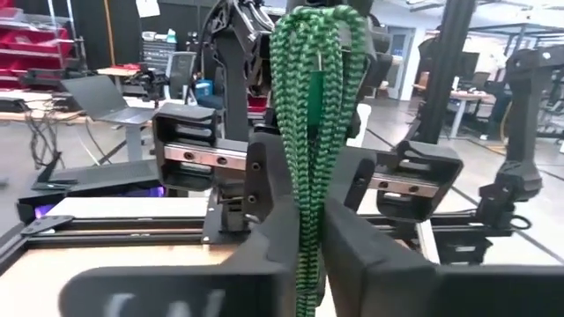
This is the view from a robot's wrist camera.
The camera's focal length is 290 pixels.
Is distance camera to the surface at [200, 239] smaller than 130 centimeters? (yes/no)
Yes

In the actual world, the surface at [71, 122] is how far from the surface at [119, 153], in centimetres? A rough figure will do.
96

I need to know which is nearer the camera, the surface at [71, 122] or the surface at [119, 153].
surface at [71, 122]

